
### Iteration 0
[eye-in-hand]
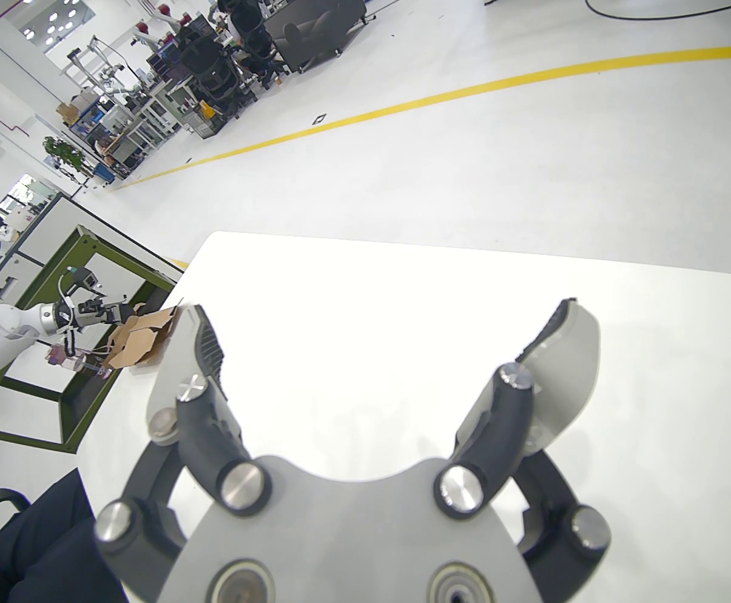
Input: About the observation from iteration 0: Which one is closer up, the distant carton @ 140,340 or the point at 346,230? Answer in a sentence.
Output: Measured from the camera, the closer of the distant carton @ 140,340 and the point at 346,230 is the distant carton @ 140,340.
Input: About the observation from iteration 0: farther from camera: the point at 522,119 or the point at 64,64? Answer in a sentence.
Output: Of the point at 522,119 and the point at 64,64, the one sitting further away is the point at 64,64.

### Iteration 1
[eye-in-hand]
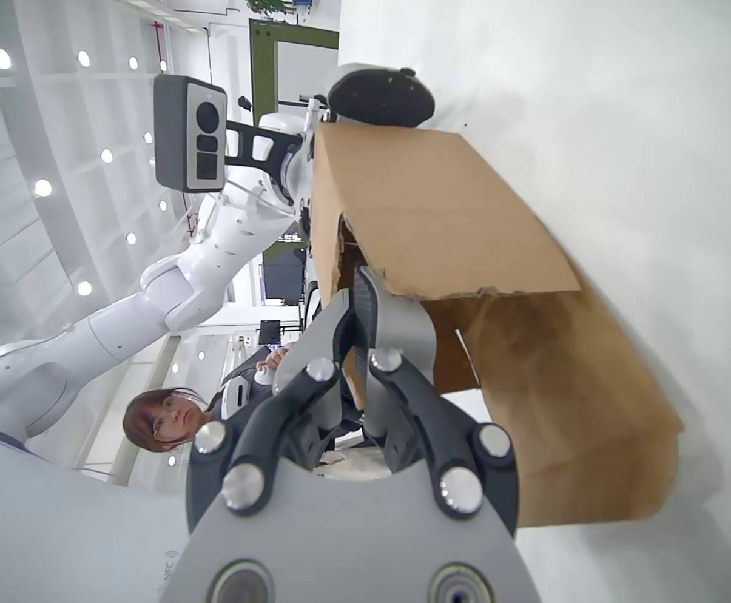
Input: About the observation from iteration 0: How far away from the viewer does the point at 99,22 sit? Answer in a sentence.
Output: Seen from the camera, the point at 99,22 lies at a depth of 4.1 m.
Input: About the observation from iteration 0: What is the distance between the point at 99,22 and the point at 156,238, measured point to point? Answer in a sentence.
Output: Measured in 3D, the distance from the point at 99,22 to the point at 156,238 is 5.2 m.
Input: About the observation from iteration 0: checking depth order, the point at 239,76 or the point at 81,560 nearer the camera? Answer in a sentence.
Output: In the comparison between the point at 239,76 and the point at 81,560, the closer to the camera is the point at 81,560.
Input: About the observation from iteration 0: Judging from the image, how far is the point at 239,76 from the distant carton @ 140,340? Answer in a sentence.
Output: In the real scene, the point at 239,76 and the distant carton @ 140,340 are separated by 4.0 m, point to point.
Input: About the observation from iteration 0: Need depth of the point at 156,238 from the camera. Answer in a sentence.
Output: Looking through the camera, the point at 156,238 is about 2.7 m away.
